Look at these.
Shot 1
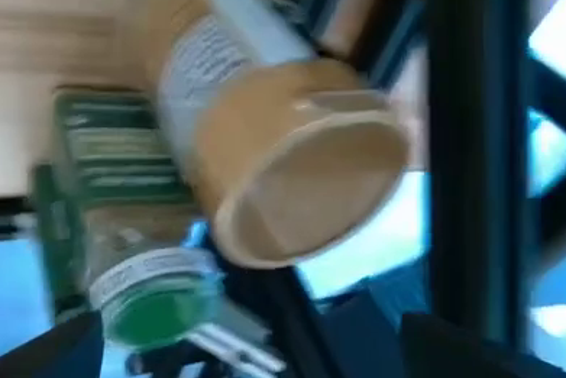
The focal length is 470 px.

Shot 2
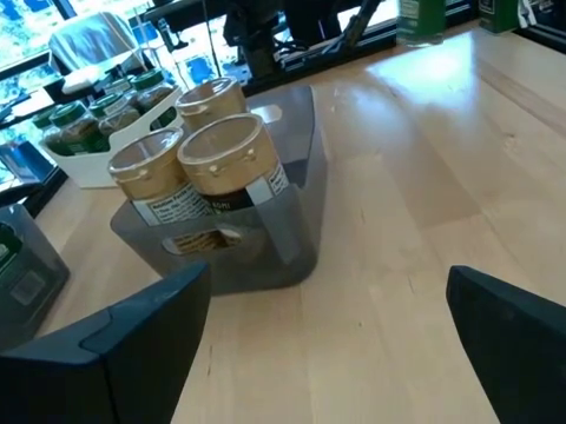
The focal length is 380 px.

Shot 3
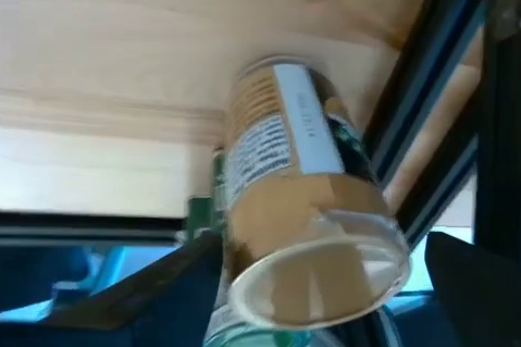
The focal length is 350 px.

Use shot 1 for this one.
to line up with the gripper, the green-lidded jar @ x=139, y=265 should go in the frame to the right.
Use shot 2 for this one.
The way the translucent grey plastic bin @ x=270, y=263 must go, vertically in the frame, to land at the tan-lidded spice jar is up.
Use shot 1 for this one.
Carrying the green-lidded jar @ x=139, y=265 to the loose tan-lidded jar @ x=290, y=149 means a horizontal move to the right in the frame.
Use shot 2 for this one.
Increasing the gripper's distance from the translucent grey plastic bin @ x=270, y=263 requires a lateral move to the right.
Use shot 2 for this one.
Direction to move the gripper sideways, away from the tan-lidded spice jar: right.
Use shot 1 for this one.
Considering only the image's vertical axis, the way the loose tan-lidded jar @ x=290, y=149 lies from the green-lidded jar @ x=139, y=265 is up.
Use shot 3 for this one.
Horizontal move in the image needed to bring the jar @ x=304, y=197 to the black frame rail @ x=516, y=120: right.
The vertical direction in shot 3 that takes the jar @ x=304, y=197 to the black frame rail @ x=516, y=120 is up.
